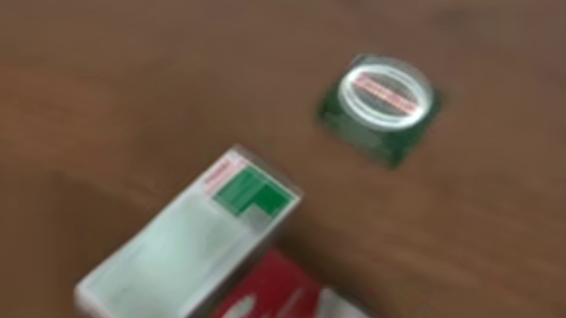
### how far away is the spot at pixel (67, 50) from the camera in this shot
0.418 metres

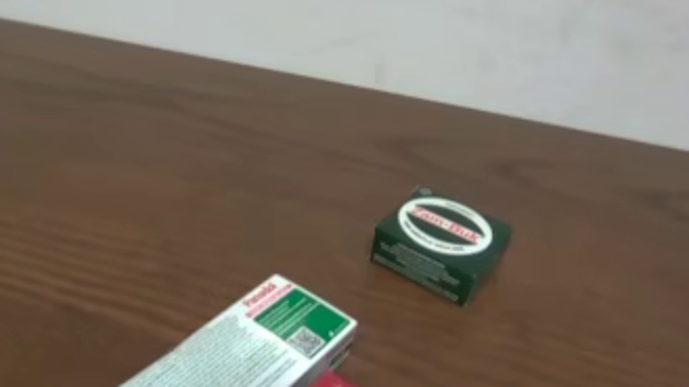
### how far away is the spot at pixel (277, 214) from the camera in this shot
0.433 metres

